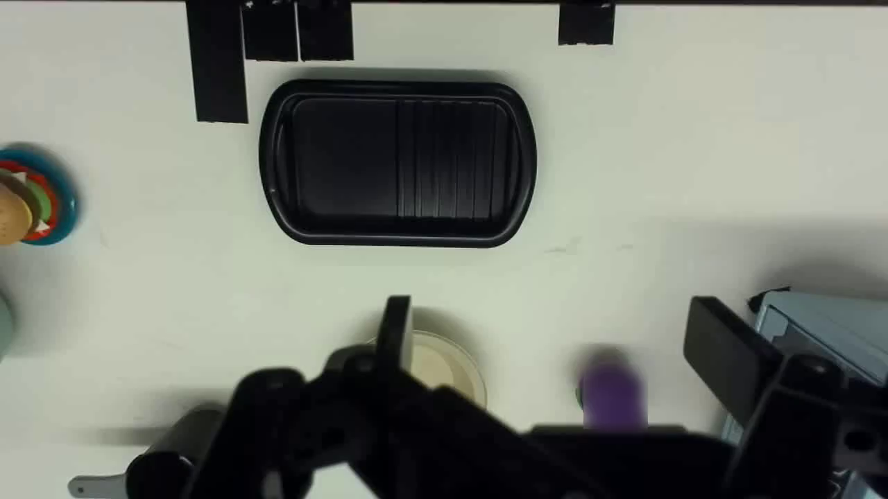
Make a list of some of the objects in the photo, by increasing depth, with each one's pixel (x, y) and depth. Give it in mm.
1. light blue toaster oven: [851, 333]; 429 mm
2. black tape strip: [269, 29]; 473 mm
3. black tape strip: [215, 35]; 476 mm
4. black rectangular tray: [349, 162]; 503 mm
5. blue plate: [66, 215]; 517 mm

